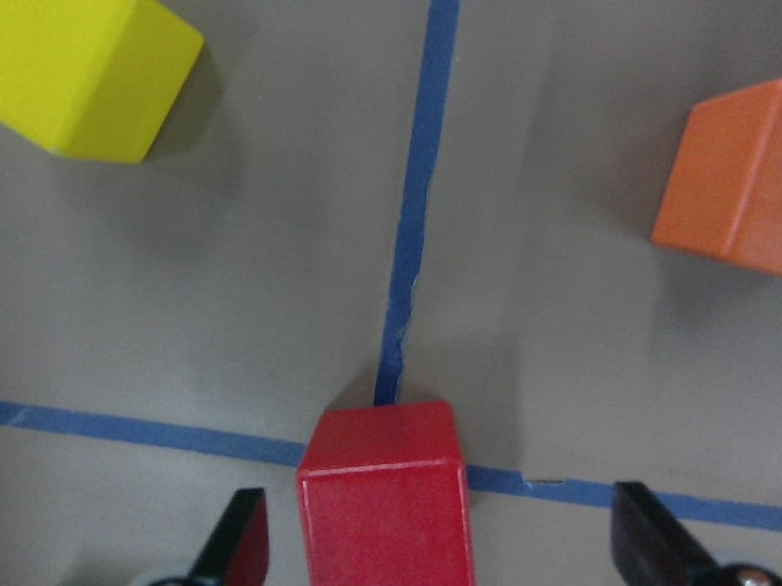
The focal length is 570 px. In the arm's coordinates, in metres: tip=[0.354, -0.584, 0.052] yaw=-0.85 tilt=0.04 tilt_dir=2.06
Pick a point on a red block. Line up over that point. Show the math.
Red block: pixel (381, 479)
Going straight down, the gripper lands at: (434, 492)
Error right in the picture ≈ -0.015 m
Error up in the picture ≈ 0.004 m
Picture right, in the arm's axes = (cos(yaw), sin(yaw)) = (cos(-0.85), sin(-0.85)) = (0.660, -0.751)
Picture up, in the arm's axes = (-sin(yaw), cos(yaw)) = (0.751, 0.660)
Move = error right × picture right + error up × picture up = -0.015 × (0.660, -0.751) + 0.004 × (0.751, 0.660) = (-0.007, 0.014) m
New position = tip + move = (0.354, -0.584) + (-0.007, 0.014) = (0.347, -0.570) m
Distance to move = √((-0.007)² + 0.014²) = 0.016 m
Lined up to begin with (within 0.02 m)? 0.016 < 0.02, so yes
